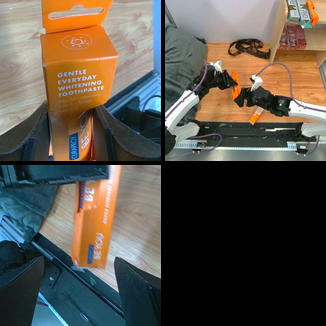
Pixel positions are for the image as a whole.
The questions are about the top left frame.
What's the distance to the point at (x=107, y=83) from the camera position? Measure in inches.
Estimated at 4.4 in.
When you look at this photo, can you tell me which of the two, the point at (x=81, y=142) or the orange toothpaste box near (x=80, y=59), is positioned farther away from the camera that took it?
The point at (x=81, y=142) sits farther back.
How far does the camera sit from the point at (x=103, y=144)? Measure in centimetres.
Its depth is about 8.9 cm.
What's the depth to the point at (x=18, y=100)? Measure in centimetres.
Estimated at 33.6 cm.
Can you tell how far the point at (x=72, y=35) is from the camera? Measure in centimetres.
10.9 cm from the camera.
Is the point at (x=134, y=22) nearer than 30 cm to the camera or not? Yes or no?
No.
